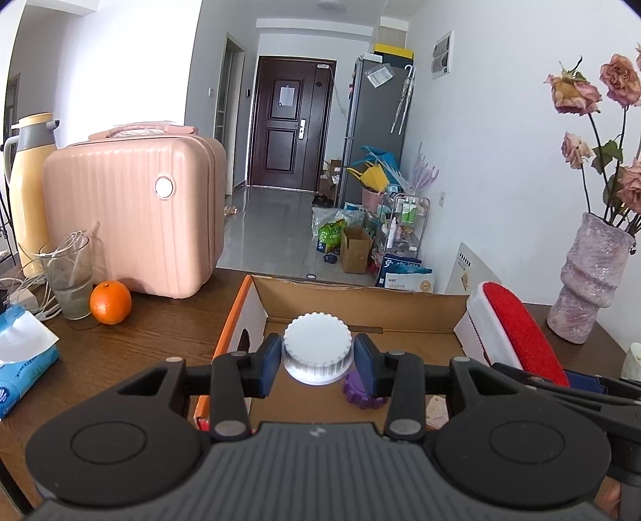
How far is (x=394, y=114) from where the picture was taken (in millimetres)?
2563

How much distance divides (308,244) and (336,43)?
3232 mm

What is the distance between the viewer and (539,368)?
5.60 inches

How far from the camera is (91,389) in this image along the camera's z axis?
9.45 inches

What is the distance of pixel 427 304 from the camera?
1.327 feet

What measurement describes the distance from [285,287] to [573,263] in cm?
51.8

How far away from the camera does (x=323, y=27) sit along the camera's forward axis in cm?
325.6

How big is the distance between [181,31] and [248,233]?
2.085m

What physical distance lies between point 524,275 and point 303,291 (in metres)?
0.911

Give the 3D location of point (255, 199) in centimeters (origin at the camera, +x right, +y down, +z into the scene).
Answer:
(-86.5, -91.0, 393.4)

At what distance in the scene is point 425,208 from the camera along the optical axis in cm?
186.8

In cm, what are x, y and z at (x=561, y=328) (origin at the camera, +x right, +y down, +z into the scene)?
(47.2, 11.9, 43.3)

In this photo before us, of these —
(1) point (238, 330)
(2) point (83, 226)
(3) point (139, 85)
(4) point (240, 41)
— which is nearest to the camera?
(1) point (238, 330)

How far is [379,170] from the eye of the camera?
2.447 meters

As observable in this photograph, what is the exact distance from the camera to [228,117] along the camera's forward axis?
11.369 ft

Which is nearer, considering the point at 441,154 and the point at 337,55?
the point at 441,154

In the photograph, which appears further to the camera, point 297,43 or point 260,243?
point 297,43
